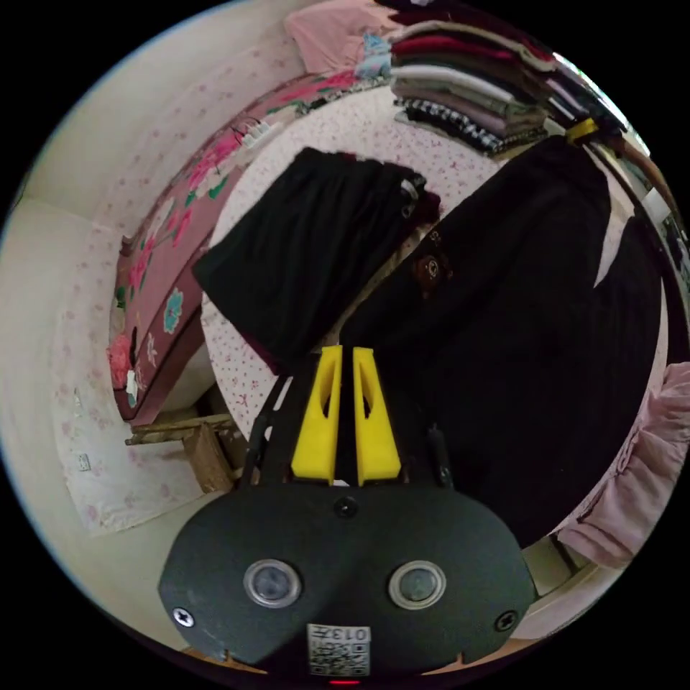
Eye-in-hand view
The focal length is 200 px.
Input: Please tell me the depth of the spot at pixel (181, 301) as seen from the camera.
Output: 25.0 inches.
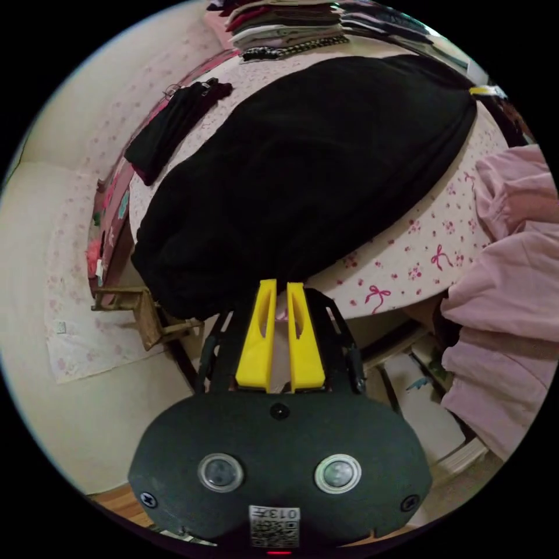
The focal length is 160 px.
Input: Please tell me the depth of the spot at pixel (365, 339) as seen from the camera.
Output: 37.0 inches.
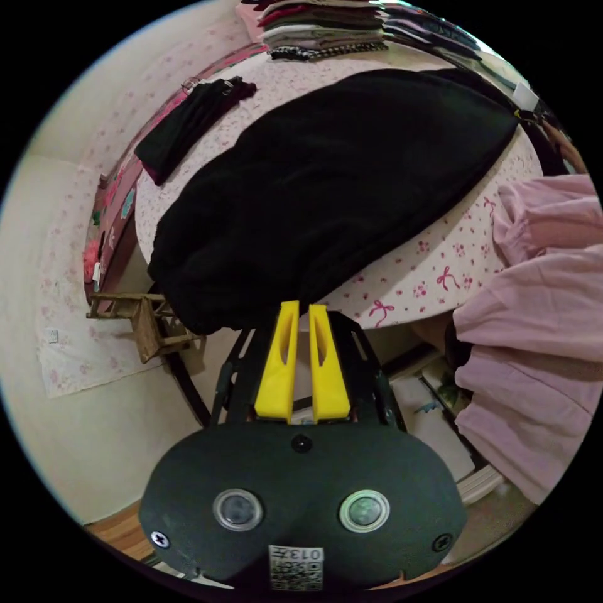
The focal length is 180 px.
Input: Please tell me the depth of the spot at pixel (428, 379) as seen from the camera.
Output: 21.6 inches.
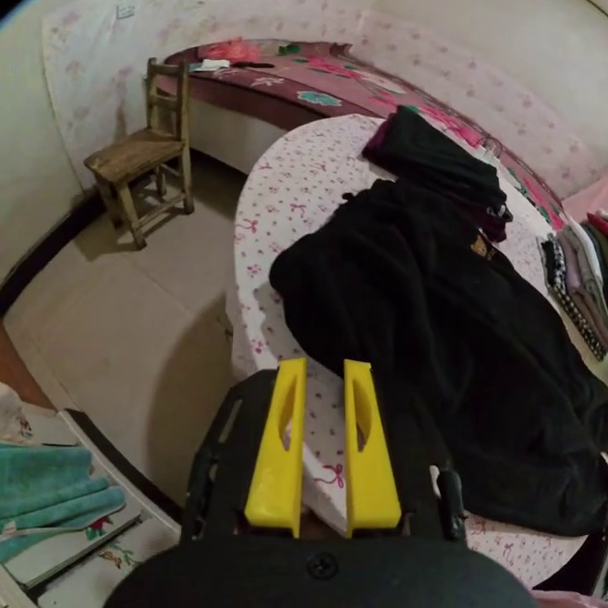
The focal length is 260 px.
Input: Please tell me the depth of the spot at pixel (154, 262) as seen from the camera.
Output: 51.5 inches.
